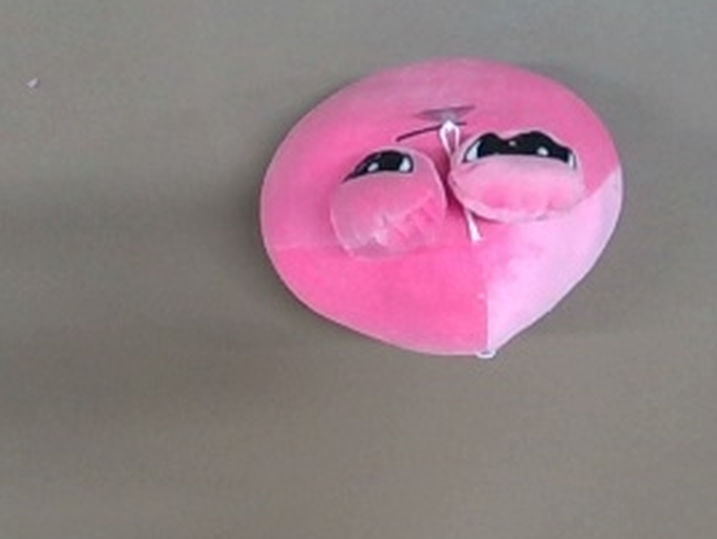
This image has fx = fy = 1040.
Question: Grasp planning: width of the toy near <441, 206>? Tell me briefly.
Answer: The true width of the toy near <441, 206> is 17.1 centimeters.

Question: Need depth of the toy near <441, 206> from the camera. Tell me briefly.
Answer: Looking through the camera, the toy near <441, 206> is about 44.1 centimeters away.

